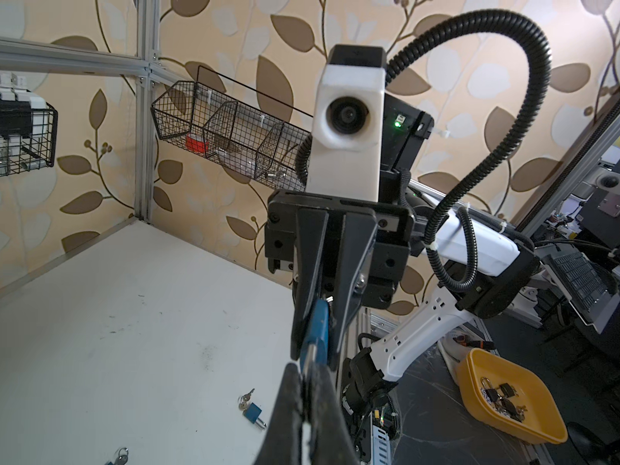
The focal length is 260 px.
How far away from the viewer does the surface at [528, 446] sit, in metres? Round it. around 0.66 metres
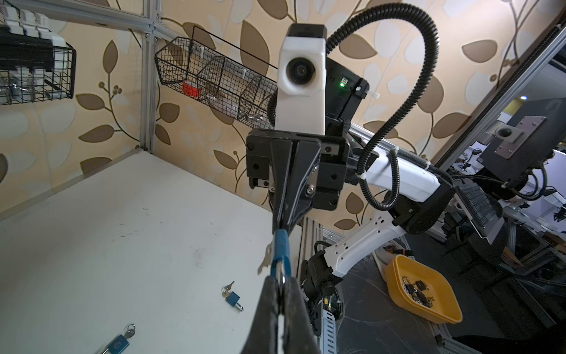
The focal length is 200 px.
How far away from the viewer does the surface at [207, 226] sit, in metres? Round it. around 0.64 metres
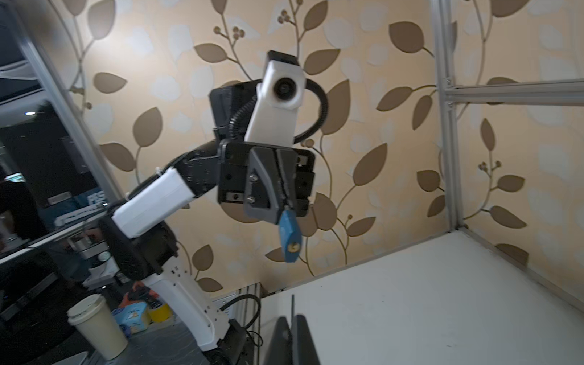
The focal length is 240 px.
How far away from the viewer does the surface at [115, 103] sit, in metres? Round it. around 0.69 metres
